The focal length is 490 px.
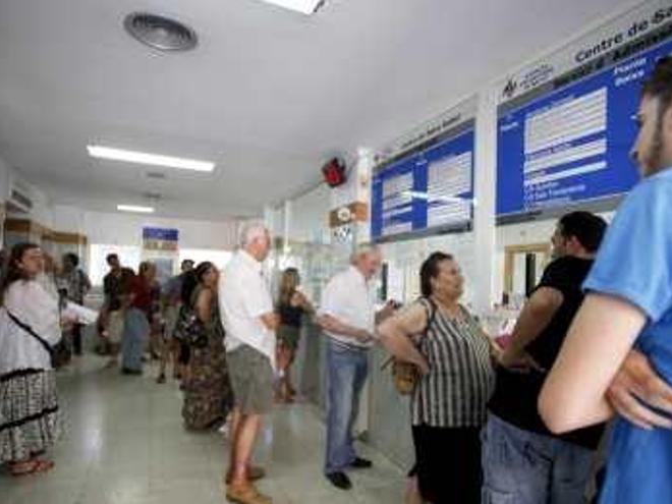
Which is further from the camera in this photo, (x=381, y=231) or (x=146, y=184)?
(x=146, y=184)

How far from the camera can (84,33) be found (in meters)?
2.49

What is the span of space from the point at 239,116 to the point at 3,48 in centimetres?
145

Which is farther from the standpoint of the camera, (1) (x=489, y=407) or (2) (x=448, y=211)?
(2) (x=448, y=211)

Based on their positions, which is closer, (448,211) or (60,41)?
(60,41)

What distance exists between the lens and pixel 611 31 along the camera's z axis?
2157mm

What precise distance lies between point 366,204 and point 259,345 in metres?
1.96

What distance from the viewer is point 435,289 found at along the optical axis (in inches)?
87.1

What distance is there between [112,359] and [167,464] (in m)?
4.49

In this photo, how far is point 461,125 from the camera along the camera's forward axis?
123 inches

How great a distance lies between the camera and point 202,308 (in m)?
3.86

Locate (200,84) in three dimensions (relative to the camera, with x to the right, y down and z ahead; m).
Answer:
(-0.84, -1.04, 3.08)

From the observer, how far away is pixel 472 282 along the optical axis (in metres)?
2.96

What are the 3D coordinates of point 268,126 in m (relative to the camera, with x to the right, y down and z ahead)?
(-0.53, -0.98, 3.89)

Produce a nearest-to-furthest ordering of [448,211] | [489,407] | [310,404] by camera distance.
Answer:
[489,407]
[448,211]
[310,404]

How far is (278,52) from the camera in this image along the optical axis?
2.59 m

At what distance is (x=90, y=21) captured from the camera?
2384 millimetres

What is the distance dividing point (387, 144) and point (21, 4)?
8.55ft

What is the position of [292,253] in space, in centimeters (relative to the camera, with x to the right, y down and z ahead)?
(-60, 1, 694)

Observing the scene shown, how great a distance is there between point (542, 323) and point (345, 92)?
2.13 meters

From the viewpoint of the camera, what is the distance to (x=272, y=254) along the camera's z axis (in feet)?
26.3

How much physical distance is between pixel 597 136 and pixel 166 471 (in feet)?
10.2

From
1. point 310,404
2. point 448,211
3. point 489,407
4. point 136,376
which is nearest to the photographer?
point 489,407
